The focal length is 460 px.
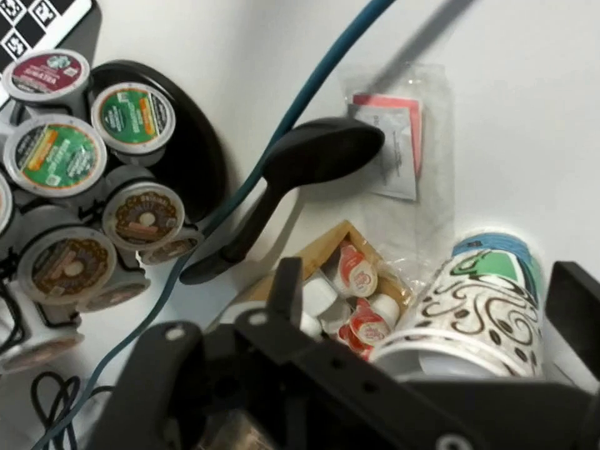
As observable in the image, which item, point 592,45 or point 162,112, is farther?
point 162,112

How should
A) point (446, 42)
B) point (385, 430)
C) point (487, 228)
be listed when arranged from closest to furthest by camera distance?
point (385, 430)
point (446, 42)
point (487, 228)

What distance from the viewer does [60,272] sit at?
273 mm

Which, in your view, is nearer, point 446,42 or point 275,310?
point 275,310

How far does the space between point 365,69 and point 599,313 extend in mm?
195

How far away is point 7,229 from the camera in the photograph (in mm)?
242

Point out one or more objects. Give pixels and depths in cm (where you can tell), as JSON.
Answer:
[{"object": "black spoon", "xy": [322, 152], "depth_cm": 28.2}, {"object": "cups", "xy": [485, 294], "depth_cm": 22.6}, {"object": "blue cable", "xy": [310, 94]}]

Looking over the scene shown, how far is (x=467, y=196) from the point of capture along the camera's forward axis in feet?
0.927

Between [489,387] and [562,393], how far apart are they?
1.4cm

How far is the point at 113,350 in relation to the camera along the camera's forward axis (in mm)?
619

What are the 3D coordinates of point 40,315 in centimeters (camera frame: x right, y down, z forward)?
(-15.3, 5.4, 28.7)

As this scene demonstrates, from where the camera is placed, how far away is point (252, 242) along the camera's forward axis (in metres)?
0.365

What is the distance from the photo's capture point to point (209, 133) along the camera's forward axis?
357mm

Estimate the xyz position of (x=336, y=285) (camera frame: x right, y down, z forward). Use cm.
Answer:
(2.7, 4.4, 32.9)

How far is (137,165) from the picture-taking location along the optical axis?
12.65 inches

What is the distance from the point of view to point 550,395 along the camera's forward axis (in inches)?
3.46

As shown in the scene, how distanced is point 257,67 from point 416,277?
18.5cm

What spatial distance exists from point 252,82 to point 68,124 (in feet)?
0.382
